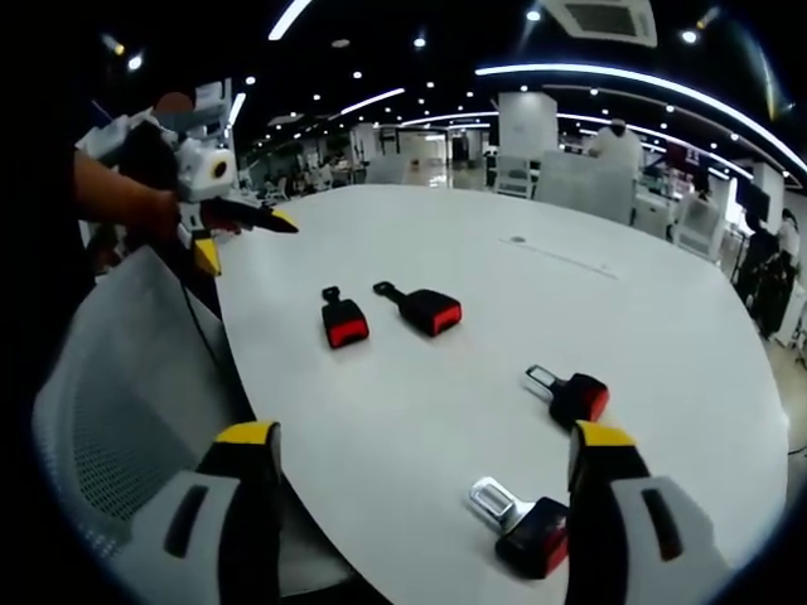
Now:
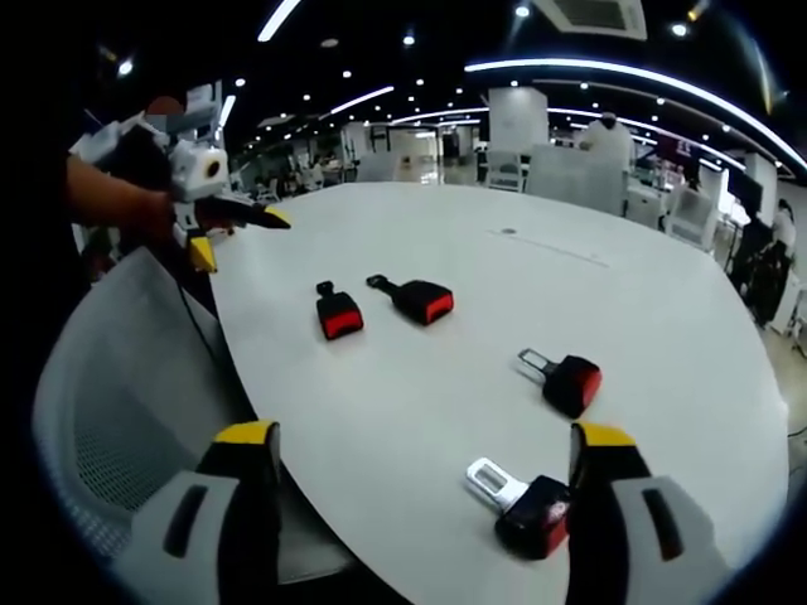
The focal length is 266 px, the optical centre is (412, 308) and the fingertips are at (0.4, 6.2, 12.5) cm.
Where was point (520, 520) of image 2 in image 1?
[522, 541]
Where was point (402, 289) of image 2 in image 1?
[410, 298]
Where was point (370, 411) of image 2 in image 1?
[373, 423]
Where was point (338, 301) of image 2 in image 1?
[344, 309]
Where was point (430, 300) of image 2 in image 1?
[438, 311]
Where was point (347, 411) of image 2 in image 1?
[350, 422]
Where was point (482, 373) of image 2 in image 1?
[488, 388]
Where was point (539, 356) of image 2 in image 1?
[546, 372]
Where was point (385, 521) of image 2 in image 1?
[385, 535]
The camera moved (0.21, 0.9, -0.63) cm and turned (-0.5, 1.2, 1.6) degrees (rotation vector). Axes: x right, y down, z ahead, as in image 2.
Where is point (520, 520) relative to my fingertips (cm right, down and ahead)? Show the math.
Same point in image 1: (522, 541)
Lens distortion: too large to triangulate
Depth by eye ~ 10.8 cm
Right of the camera ~ 6.3 cm
Down from the camera ~ 12.4 cm
Offset = (right, down, depth) - fingertips = (6.3, 12.4, 10.8) - (0.4, 6.2, 12.5) = (5.9, 6.2, -1.7) cm
Between the fingers? no
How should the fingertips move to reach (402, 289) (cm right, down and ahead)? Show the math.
Same point in image 1: (410, 298)
Lens distortion: small
With the camera's turn undone = (410, 298) rotated by (0.5, -1.2, -1.6) degrees = (404, 296)
Disparity in y = 296 - 289 = 7 px, too small to triangulate
Depth by eye ~ 34.5 cm
Right of the camera = (x - centre x) * depth / focal length = (402 - 412) * 34.5 / 266 = -1.3 cm
Down from the camera = (y - centre y) * depth / focal length = (289 - 308) * 34.5 / 266 = -2.5 cm
Offset = (right, down, depth) - fingertips = (-1.3, -2.5, 34.5) - (0.4, 6.2, 12.5) = (-1.7, -8.7, 22.0) cm
Between the fingers? no
